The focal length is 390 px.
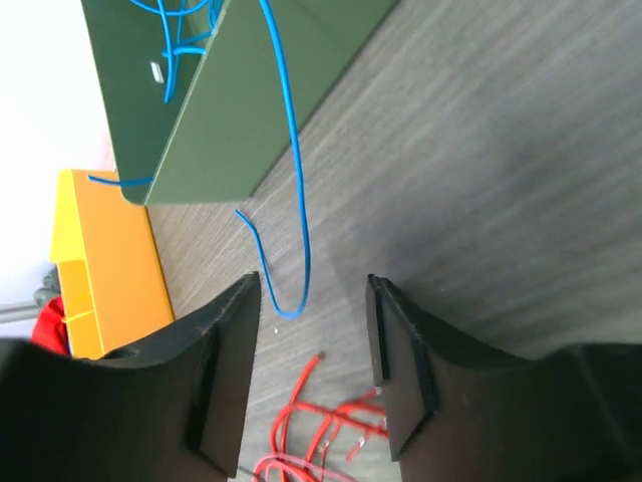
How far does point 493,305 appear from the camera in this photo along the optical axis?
0.398 ft

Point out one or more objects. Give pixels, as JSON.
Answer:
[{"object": "blue cable", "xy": [297, 164]}]

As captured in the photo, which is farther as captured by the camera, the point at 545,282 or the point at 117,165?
the point at 117,165

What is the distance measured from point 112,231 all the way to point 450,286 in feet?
1.05

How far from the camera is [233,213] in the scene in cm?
24.9

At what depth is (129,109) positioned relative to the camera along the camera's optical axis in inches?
8.32

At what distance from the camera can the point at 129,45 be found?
232 mm

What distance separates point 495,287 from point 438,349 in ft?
0.17

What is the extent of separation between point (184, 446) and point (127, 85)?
210mm

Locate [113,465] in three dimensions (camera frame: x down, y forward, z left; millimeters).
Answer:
(31, 53, 28)

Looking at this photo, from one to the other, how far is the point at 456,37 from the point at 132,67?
18.6 cm

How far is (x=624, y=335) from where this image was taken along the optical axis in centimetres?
9.6

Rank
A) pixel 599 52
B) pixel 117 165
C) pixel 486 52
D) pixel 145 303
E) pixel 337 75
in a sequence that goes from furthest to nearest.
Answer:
pixel 145 303
pixel 117 165
pixel 337 75
pixel 486 52
pixel 599 52

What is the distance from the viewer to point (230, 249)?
0.838 feet

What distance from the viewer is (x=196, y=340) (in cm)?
8.3

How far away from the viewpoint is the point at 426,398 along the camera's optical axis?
0.07 metres

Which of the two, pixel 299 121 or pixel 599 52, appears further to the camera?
pixel 299 121

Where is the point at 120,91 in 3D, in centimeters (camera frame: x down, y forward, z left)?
(-8.1, 21.3, 11.0)
